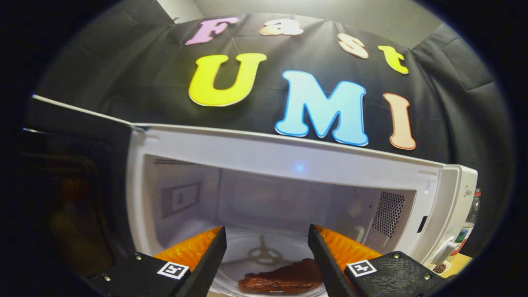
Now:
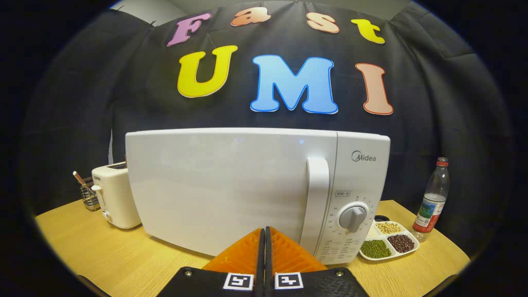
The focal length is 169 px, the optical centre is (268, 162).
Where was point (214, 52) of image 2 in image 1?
[238, 58]
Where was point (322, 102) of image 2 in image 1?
[353, 131]
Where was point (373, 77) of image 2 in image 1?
[399, 109]
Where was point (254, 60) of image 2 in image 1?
[284, 74]
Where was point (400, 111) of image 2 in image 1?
[421, 146]
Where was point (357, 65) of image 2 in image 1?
[385, 95]
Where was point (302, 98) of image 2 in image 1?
[333, 125]
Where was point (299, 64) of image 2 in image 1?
[332, 87]
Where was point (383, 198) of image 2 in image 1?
hidden
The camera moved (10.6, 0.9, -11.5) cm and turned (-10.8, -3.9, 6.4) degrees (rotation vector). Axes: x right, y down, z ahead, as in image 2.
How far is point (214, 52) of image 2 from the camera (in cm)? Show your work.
In image 1: (238, 58)
Lens distortion: too large to triangulate
Depth ≈ 61.2 cm
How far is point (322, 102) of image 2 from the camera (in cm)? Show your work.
In image 1: (353, 131)
Lens distortion: too large to triangulate
Depth ≈ 59.7 cm
